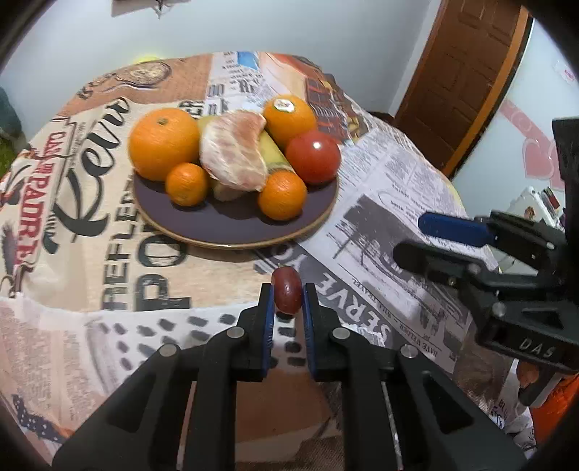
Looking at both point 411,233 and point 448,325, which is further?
point 411,233

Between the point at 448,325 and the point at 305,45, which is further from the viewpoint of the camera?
the point at 305,45

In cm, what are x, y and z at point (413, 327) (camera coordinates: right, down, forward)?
(9.8, 7.4, 14.5)

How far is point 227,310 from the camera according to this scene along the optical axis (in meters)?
0.131

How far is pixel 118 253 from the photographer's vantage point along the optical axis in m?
0.130

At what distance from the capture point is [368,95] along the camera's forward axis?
1631 millimetres

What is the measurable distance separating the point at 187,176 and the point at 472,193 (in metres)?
1.378

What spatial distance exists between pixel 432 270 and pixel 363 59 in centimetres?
187.2

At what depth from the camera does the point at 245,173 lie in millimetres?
141

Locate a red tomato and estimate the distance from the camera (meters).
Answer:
[313, 156], 0.178 meters

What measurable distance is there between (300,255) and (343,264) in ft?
0.118

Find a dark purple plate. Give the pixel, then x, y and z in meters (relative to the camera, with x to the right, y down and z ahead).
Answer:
(232, 221), at (-0.044, -0.009, 0.167)

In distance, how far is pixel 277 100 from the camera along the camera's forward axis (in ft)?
0.608

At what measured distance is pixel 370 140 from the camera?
0.988 ft

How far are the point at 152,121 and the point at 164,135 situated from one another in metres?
0.020

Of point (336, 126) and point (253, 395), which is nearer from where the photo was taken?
point (253, 395)

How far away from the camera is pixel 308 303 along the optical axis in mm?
101

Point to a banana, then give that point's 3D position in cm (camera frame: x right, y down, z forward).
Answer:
(273, 150), at (-1.4, -7.0, 18.1)

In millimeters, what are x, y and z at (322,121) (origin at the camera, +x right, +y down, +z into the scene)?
(49, -168, 303)

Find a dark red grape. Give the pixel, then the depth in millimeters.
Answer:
(287, 294), 118 millimeters

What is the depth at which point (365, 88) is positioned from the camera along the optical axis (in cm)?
154.4

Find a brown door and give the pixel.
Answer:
[460,80]
